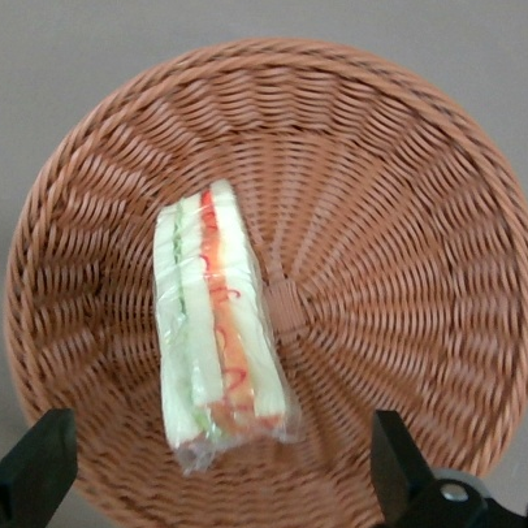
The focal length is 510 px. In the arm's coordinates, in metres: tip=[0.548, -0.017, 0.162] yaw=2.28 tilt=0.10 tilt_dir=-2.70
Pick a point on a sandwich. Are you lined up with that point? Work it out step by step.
Sandwich: pixel (217, 323)
Where the gripper would land: (231, 380)
Error right in the picture ≈ -0.006 m
Error up in the picture ≈ 0.019 m
Picture right, in the arm's axes = (cos(yaw), sin(yaw)) = (cos(2.28), sin(2.28)) = (-0.651, 0.759)
Picture up, in the arm's axes = (-sin(yaw), cos(yaw)) = (-0.759, -0.651)
Move = error right × picture right + error up × picture up = -0.006 × (-0.651, 0.759) + 0.019 × (-0.759, -0.651) = (-0.011, -0.017) m
New position = tip + move = (0.548, -0.017) + (-0.011, -0.017) = (0.537, -0.034) m
Length of the move = √((-0.011)² + (-0.017)²) = 0.02025 m
Lined up (within 0.02 m)? 0.02025 ≥ 0.02, so no
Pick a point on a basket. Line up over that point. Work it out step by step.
Basket: pixel (403, 197)
Where the gripper would land: (231, 380)
Error right in the picture ≈ 0.102 m
Error up in the picture ≈ 0.077 m
Picture right, in the arm's axes = (cos(yaw), sin(yaw)) = (cos(2.28), sin(2.28)) = (-0.651, 0.759)
Picture up, in the arm's axes = (-sin(yaw), cos(yaw)) = (-0.759, -0.651)
Move = error right × picture right + error up × picture up = 0.102 × (-0.651, 0.759) + 0.077 × (-0.759, -0.651) = (-0.125, 0.027) m
New position = tip + move = (0.548, -0.017) + (-0.125, 0.027) = (0.423, 0.010) m
Length of the move = √((-0.125)² + 0.027²) = 0.128 m
Lined up to begin with (within 0.02 m)? 0.128 ≥ 0.02, so no
